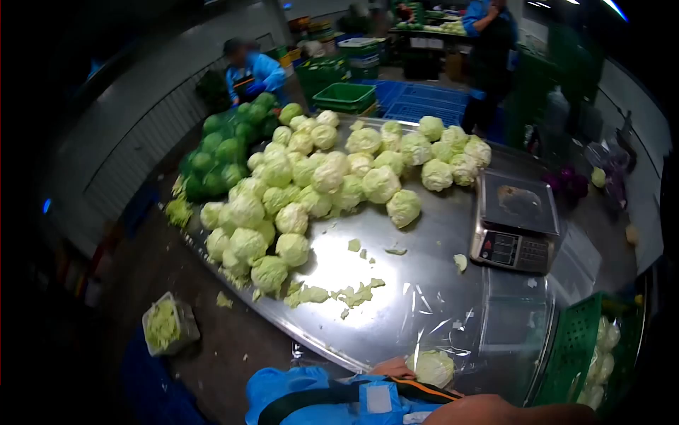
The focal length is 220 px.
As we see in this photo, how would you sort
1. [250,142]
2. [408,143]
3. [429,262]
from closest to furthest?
[429,262], [408,143], [250,142]

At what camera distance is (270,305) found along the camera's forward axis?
0.684 m

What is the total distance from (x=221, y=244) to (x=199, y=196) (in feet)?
1.681

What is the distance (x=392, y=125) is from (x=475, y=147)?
16.91 inches

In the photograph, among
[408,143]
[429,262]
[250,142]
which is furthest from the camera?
[250,142]

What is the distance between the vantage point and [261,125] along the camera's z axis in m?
1.326

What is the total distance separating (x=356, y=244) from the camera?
0.772m

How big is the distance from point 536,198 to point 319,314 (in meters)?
0.905

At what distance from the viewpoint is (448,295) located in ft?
1.960

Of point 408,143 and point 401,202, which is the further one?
point 408,143

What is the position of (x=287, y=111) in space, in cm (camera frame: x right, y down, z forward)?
(-39.4, -62.5, 131.6)

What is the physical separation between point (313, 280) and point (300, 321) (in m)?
0.152

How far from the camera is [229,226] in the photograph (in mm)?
710

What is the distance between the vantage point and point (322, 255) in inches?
30.91

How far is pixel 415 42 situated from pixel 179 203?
20.098 feet

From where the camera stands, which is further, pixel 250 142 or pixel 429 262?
pixel 250 142

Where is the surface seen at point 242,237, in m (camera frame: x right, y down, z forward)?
(-0.345, 0.105, 0.654)

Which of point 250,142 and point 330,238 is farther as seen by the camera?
point 250,142

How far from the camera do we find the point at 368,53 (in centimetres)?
374.7

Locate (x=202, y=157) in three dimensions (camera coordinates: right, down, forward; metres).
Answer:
(-0.842, -0.282, 1.045)

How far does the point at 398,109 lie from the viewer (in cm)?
274.2

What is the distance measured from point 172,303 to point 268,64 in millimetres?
2289

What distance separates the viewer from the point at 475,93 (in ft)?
5.067
